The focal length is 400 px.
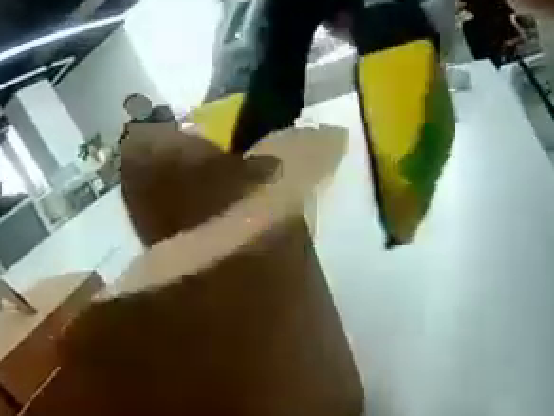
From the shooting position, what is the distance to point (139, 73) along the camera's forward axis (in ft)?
15.651

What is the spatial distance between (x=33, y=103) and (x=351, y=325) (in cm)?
596.2

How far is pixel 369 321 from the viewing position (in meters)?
0.235

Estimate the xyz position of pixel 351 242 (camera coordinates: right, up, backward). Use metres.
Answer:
(0.063, -0.027, -0.332)

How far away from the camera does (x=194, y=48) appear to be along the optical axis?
442.5cm

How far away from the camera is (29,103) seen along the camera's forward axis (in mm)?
4777

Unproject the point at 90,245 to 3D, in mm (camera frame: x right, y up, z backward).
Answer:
(-367, -69, -726)

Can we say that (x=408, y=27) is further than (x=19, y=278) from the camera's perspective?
No

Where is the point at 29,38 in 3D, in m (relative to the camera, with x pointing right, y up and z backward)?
(-2.570, 2.035, -3.561)

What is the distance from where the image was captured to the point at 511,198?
0.952ft

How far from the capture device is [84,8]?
3797 millimetres

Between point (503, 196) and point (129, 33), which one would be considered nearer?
point (503, 196)

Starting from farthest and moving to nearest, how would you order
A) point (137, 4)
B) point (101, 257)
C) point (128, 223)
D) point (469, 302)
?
point (137, 4), point (128, 223), point (101, 257), point (469, 302)

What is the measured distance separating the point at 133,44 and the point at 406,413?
5.276m

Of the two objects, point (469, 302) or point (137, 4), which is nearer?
point (469, 302)

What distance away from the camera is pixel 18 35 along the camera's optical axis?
10.914 ft

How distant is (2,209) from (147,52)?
3.288 metres

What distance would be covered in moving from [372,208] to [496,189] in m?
0.121

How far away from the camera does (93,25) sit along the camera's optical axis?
419.4 centimetres

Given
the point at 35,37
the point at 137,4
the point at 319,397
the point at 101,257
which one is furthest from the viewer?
the point at 137,4

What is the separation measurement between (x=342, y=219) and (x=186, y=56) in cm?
464.3

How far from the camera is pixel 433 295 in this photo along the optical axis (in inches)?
9.21

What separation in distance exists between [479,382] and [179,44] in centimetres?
491.7
